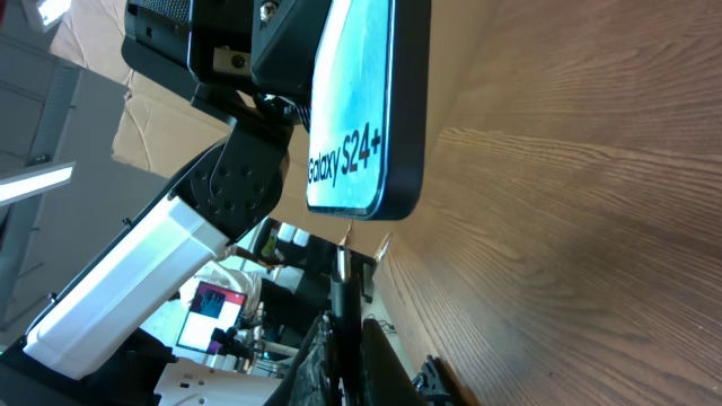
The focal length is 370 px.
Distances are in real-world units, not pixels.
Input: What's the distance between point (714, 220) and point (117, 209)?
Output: Looks like 423.9 centimeters.
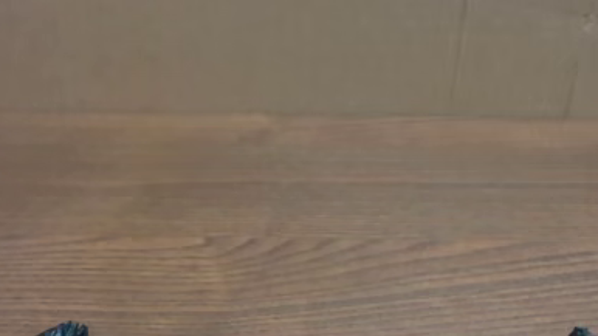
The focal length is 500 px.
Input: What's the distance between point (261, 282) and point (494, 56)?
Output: Looks like 40.0 centimeters.
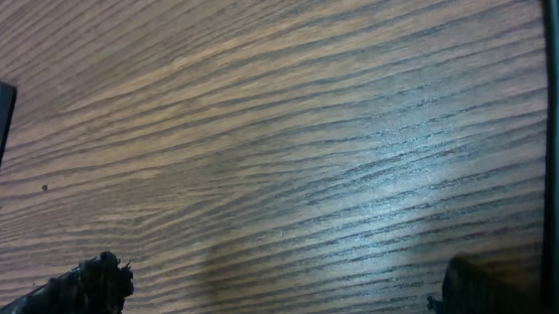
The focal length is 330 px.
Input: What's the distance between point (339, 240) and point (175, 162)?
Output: Looks like 8.2 centimeters.
